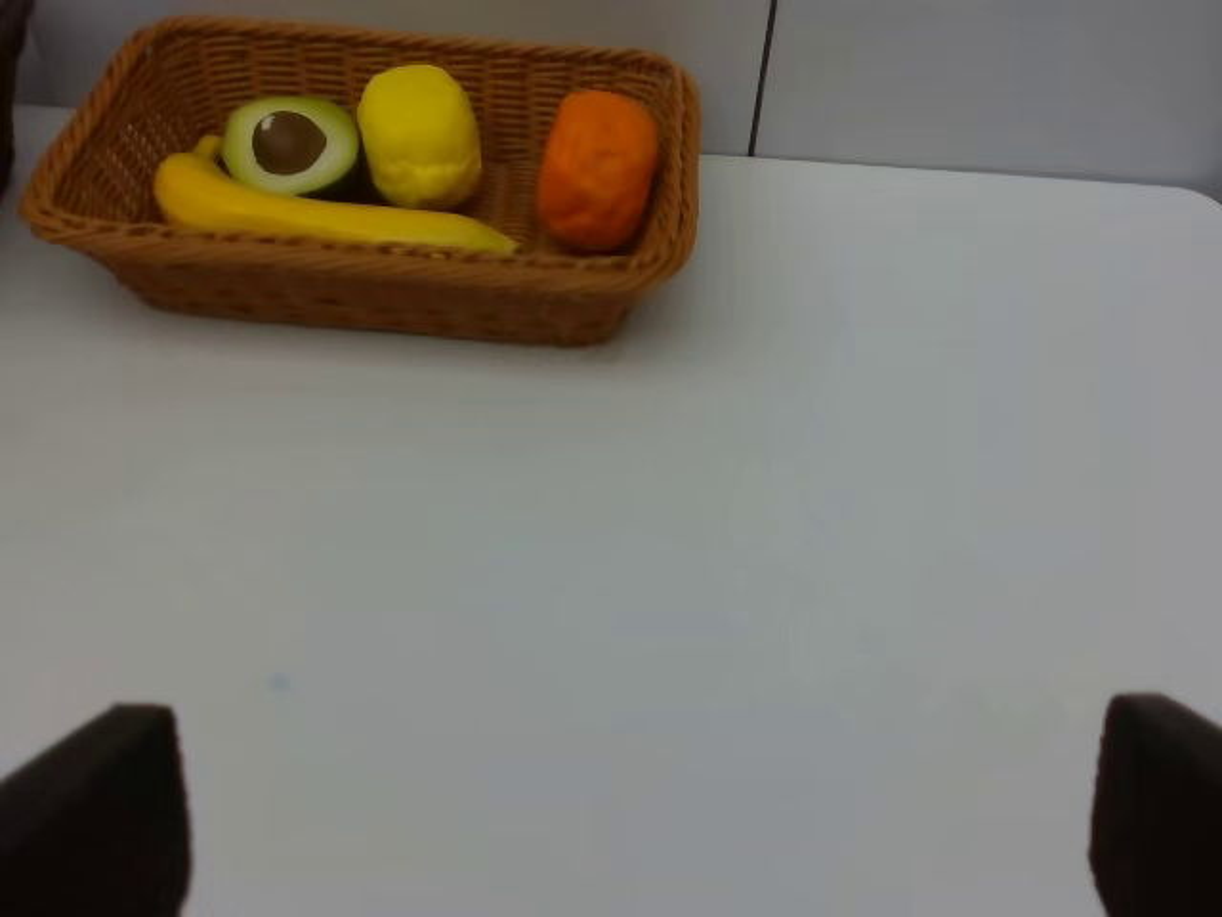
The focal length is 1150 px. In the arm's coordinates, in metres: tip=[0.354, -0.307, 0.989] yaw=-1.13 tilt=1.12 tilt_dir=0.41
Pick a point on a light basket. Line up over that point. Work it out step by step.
Light basket: pixel (363, 295)
Going straight down, the gripper lands: below the image
Gap right in the image ≈ -0.100 m
Gap up in the image ≈ 0.349 m
Image right, in the arm's axes = (cos(yaw), sin(yaw)) = (cos(-1.13), sin(-1.13)) = (0.427, -0.904)
Image up, in the arm's axes = (-sin(yaw), cos(yaw)) = (0.904, 0.427)
Move = gap right × image right + gap up × image up = -0.100 × (0.427, -0.904) + 0.349 × (0.904, 0.427) = (0.273, 0.239) m
Target = tip + move = (0.354, -0.307) + (0.273, 0.239) = (0.627, -0.068) m
Length of the move = √(0.273² + 0.239²) = 0.363 m
Lined up before moving (within 0.02 m)? 0.363 ≥ 0.02, so no
